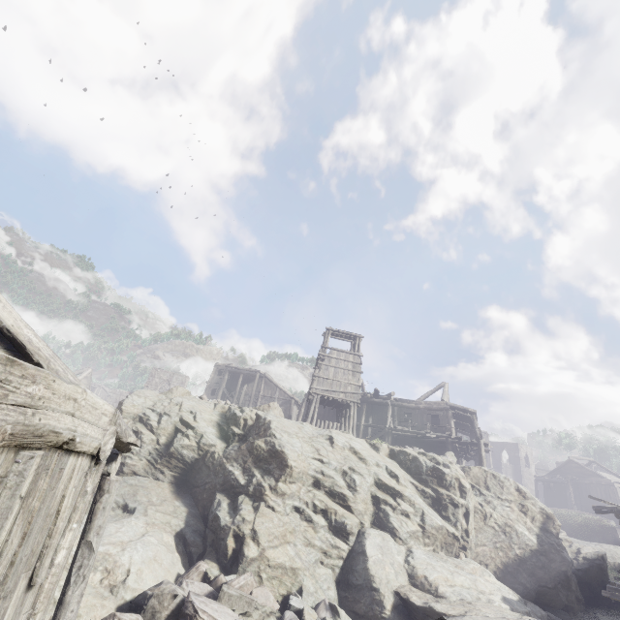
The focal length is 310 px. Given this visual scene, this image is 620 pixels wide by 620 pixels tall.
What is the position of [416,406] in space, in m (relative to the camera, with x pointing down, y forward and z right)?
(8.96, 28.83, 9.86)

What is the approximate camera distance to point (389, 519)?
1253cm

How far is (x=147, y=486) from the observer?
42.4 ft

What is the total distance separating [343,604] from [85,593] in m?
7.37

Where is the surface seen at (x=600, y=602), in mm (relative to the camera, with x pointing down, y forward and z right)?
(15546, 16500, 15443)

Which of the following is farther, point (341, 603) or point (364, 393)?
point (364, 393)

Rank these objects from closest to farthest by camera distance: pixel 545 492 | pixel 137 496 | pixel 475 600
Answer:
pixel 475 600 → pixel 137 496 → pixel 545 492

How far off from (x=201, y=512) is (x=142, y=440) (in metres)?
4.11

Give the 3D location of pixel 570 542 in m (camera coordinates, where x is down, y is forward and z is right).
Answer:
(15.01, 19.97, 16.76)

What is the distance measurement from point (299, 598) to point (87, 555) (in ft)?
20.2

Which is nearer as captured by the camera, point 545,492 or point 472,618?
point 472,618

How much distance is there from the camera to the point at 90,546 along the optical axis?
21.8 ft

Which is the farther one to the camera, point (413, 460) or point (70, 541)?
point (413, 460)

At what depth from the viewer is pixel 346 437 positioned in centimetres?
1573

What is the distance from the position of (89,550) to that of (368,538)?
8.86 m

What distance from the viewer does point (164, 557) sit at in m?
9.79

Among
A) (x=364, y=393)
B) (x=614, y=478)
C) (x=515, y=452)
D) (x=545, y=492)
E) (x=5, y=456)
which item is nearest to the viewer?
(x=5, y=456)

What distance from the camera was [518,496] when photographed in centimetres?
1628

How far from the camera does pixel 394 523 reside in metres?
12.4

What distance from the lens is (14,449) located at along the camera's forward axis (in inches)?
132

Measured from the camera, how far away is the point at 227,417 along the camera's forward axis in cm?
1565

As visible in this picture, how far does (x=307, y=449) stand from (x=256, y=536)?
4131mm

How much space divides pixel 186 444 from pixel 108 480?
7.10 m
